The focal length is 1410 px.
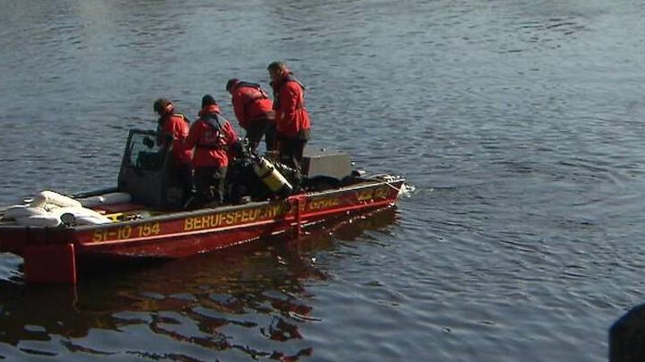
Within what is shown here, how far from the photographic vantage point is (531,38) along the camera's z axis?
29.6 m

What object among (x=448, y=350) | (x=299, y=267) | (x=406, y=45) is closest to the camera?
(x=448, y=350)

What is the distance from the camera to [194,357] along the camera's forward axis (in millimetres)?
12571

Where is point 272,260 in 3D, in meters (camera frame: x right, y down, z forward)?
(-0.55, 0.88, 15.62)

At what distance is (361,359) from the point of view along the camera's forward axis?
12.3m

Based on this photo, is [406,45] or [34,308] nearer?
[34,308]

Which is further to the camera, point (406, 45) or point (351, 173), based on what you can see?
point (406, 45)

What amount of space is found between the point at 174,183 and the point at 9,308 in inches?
99.7

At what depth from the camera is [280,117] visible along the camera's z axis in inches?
640

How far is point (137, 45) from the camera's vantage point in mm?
29593

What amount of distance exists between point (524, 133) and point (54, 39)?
42.2 ft

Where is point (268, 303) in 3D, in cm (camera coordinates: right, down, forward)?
(-55, 123, 1418)

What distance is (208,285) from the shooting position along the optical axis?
14.7 m

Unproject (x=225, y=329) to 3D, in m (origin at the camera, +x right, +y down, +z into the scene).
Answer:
(-0.92, 1.41, 13.34)

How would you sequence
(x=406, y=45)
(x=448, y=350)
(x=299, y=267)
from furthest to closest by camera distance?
1. (x=406, y=45)
2. (x=299, y=267)
3. (x=448, y=350)

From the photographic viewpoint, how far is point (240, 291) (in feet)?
47.8

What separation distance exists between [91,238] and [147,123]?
29.7 feet

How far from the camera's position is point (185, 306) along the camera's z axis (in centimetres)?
1403

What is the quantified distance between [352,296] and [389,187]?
3.07 m

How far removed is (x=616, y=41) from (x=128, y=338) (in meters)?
18.3

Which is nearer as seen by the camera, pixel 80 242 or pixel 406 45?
pixel 80 242

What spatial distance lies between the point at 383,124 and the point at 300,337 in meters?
9.60

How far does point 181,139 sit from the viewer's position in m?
15.5
